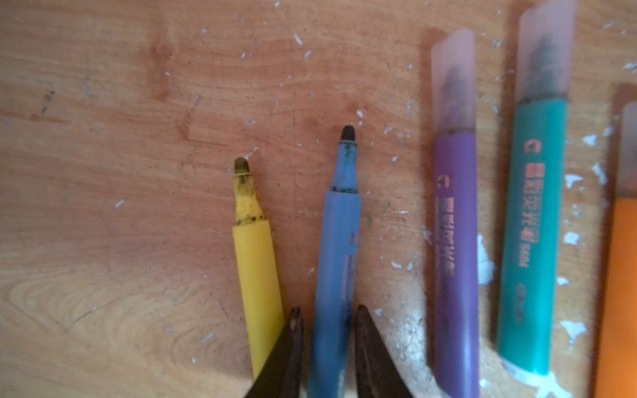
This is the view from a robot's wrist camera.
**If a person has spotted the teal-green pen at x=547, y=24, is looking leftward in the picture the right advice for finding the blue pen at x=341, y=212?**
Yes

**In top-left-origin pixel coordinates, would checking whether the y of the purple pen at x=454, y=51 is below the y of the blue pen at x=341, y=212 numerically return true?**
Yes

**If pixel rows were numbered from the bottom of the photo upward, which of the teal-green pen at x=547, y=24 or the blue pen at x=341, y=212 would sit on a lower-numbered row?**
The blue pen

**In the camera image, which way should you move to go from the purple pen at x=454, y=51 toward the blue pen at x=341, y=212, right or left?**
Left

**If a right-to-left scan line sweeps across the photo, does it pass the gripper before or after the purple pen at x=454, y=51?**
After

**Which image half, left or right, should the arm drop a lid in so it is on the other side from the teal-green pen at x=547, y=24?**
Left

